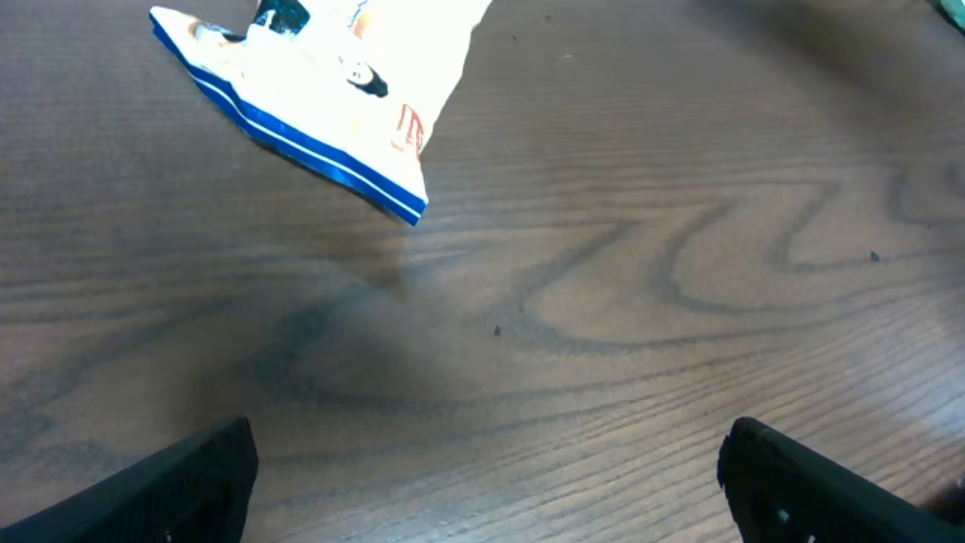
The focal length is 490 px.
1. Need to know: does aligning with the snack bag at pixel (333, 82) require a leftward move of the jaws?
Yes.
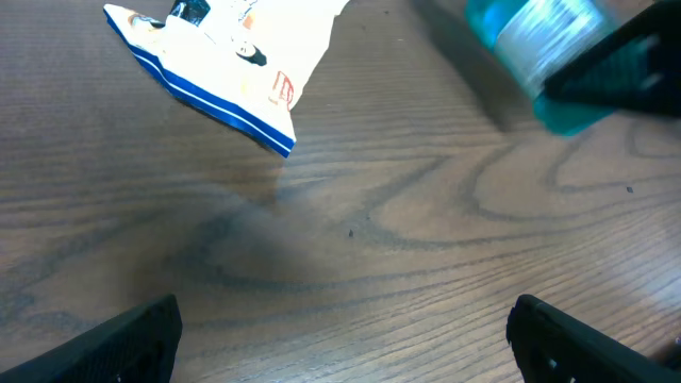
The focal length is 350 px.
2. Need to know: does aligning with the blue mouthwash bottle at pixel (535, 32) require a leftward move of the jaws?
No.
